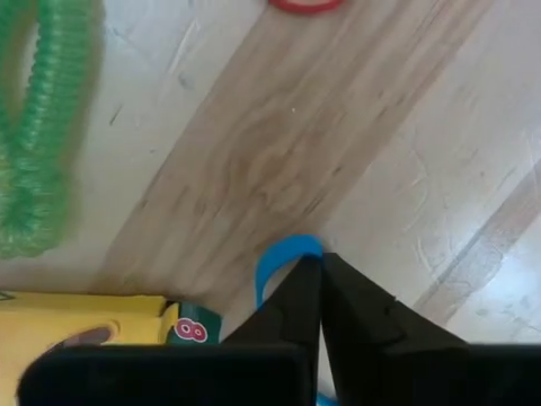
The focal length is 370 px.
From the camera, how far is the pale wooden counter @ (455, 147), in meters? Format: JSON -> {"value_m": 0.103}
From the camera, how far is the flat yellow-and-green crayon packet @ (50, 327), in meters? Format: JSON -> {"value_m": 0.096}
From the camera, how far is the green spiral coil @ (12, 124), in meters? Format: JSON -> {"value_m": 0.086}
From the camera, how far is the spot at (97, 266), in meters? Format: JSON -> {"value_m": 0.104}
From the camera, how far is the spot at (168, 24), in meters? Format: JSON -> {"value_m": 0.086}
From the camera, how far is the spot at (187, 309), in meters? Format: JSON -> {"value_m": 0.108}
